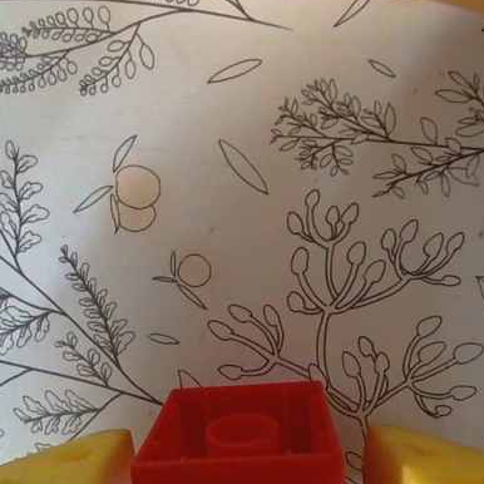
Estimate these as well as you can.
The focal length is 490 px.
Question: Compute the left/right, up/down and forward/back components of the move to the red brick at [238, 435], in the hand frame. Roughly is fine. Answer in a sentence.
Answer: Seen from the gripper's frame, the fingertips reach the red brick at [238, 435] by moving 2 mm to the left, 7 mm up and 3 mm back.

